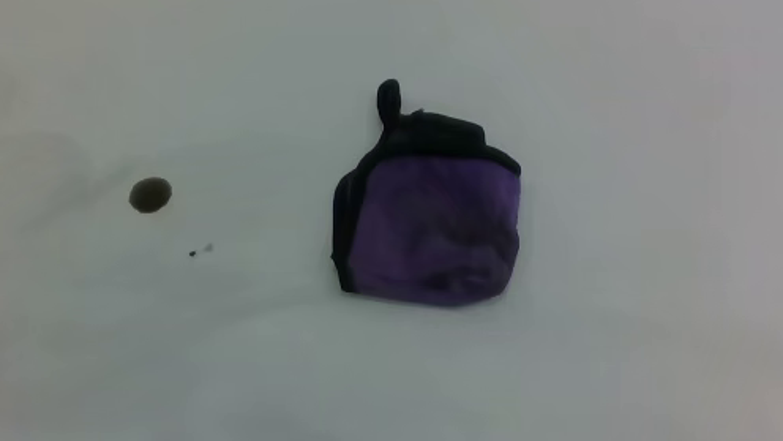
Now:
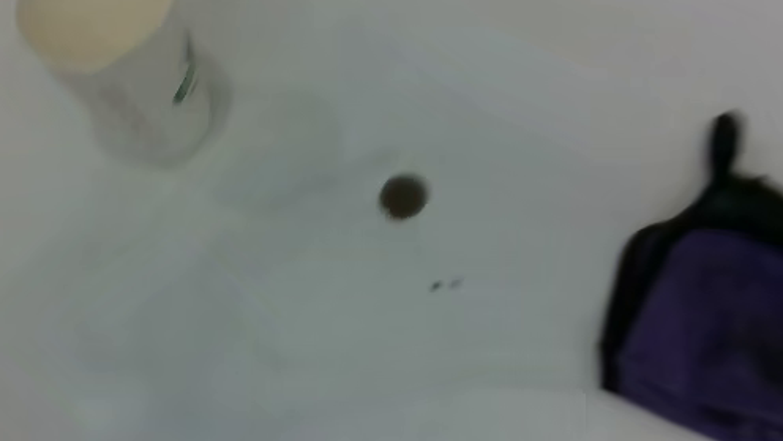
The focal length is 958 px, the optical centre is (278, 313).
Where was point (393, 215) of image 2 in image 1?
[145, 211]
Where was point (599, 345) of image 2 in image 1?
[332, 260]
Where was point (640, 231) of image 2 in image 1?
[343, 177]
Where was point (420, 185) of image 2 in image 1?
[162, 185]
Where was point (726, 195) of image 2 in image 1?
[399, 131]
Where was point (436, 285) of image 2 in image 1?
[193, 253]
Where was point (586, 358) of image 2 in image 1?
[326, 275]
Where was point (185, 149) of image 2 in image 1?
out of view
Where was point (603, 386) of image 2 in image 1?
[343, 290]
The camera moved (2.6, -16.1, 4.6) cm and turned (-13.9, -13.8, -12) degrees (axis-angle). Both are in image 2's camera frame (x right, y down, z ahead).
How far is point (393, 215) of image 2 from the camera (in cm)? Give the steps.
In image 1: (145, 211)
Lens distortion: small
With the camera's turn undone = (145, 211) rotated by (13.9, 13.8, 12) degrees = (427, -37)
Parallax in y = -37 - 215 = -252 px
Pixels from centre = -37 - 313 = -350 px
Depth = (focal length × move down - pixels from centre × move ahead) / parallax = (958 × (-16.1) - (-350) × 4.6) / (-252) = (-15423.8 - (-1610)) / (-252) = -13813.8 / (-252) = 54.8 cm
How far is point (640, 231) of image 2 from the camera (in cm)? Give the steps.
In image 1: (343, 177)
Lens distortion: small
With the camera's turn undone = (343, 177) rotated by (13.9, 13.8, 12) degrees = (653, -42)
Parallax in y = -42 - 231 = -273 px
Pixels from centre = -42 - 313 = -355 px
Depth = (focal length × move down - pixels from centre × move ahead) / parallax = (958 × (-16.1) - (-355) × 4.6) / (-273) = (-15423.8 - (-1633)) / (-273) = -13790.8 / (-273) = 50.5 cm
